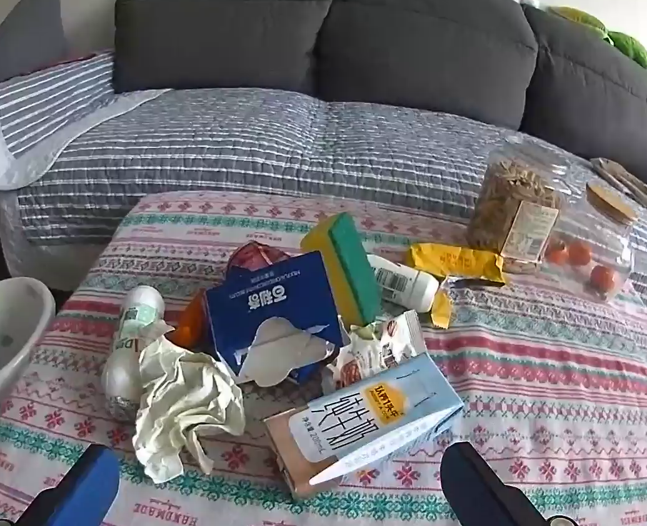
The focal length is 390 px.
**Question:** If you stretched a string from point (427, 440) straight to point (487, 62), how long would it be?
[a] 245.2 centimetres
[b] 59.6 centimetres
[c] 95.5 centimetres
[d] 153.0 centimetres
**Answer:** [c] 95.5 centimetres

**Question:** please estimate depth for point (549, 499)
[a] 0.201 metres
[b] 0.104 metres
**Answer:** [a] 0.201 metres

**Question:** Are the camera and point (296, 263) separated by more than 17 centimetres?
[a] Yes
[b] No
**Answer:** [a] Yes

